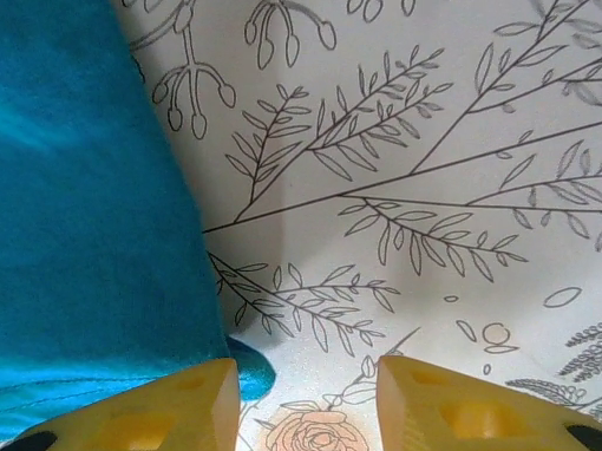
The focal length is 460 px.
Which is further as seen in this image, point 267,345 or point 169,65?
point 267,345

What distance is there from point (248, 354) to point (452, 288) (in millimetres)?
51

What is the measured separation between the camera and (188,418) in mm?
69

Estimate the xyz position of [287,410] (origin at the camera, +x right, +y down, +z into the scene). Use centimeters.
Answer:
(-0.4, 4.8, 12.1)

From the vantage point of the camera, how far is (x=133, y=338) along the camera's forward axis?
10.6 cm

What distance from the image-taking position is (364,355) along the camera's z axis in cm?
11.3

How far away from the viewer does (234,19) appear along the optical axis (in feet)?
0.295

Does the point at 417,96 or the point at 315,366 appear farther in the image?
the point at 315,366

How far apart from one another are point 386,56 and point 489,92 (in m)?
0.021

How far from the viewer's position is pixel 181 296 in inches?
4.15

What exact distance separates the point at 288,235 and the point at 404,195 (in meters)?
0.027

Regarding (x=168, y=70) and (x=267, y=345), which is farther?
(x=267, y=345)

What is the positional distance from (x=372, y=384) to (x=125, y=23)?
0.327 ft

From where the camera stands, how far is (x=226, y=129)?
3.86 inches

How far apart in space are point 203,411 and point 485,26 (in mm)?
84

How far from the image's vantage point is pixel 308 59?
0.299ft

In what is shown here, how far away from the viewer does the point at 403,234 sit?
0.333 ft

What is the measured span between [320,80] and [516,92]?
3.9 centimetres

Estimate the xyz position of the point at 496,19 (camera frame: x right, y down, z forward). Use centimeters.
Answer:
(3.7, -3.9, 8.5)

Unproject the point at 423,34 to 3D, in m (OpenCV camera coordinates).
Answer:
(0.024, -0.037, 0.087)

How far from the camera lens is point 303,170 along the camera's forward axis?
0.325 ft
